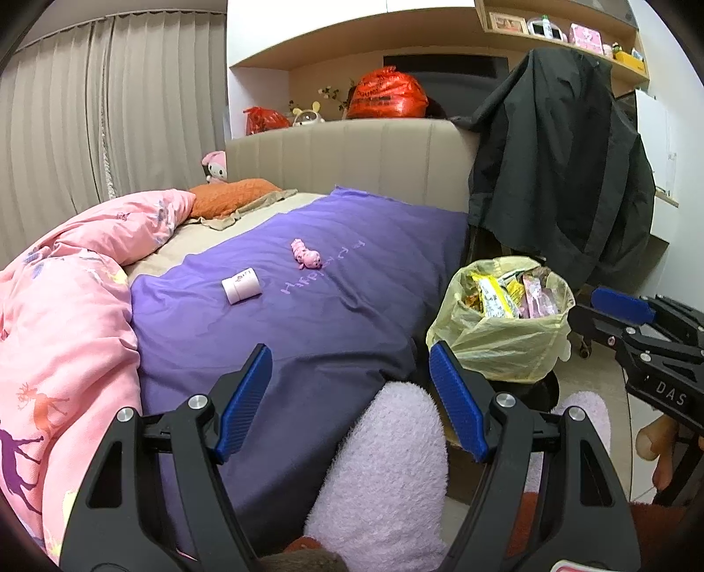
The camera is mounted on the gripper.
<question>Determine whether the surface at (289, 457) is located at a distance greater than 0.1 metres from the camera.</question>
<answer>yes</answer>
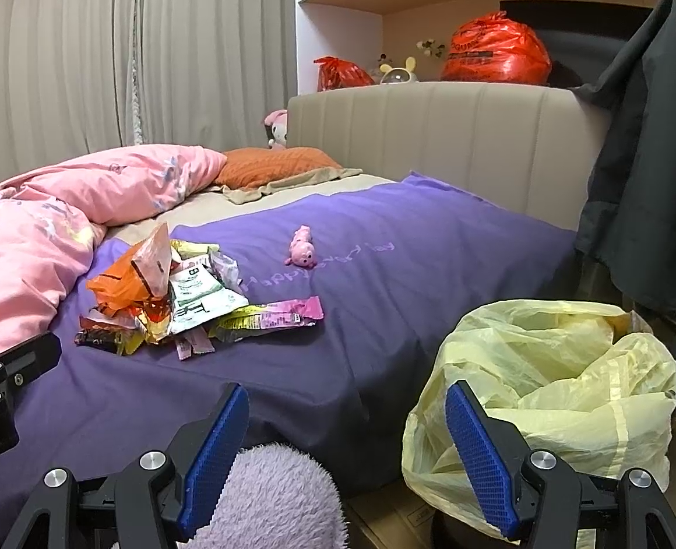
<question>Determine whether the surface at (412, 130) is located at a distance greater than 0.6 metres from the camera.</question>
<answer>yes</answer>
